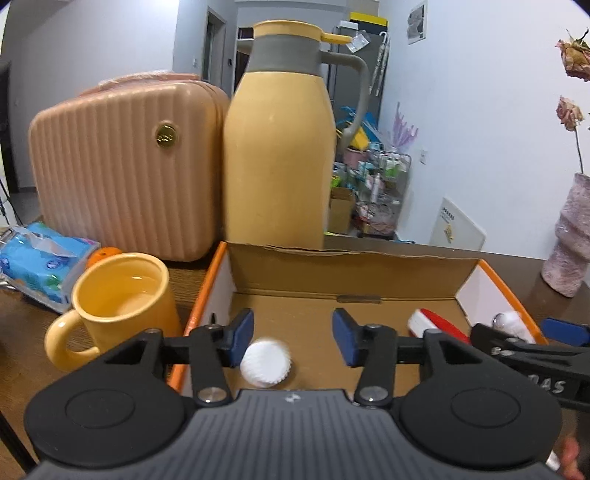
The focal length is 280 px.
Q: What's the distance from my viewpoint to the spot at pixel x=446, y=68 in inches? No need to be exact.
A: Around 46 inches.
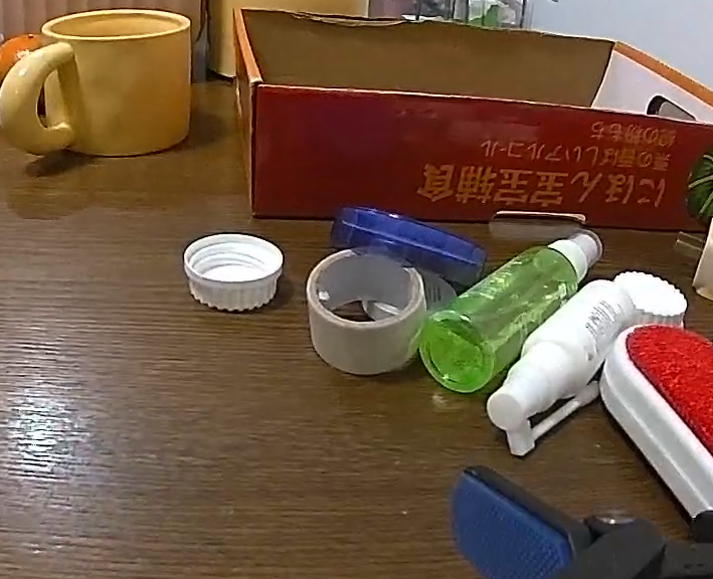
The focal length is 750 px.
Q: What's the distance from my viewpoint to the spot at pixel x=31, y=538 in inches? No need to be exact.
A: Around 8 inches.
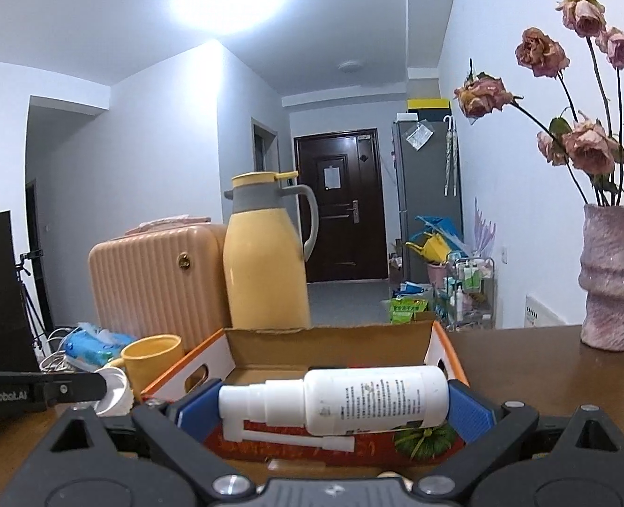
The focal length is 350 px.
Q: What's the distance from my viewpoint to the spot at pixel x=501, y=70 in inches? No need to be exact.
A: Around 54 inches.
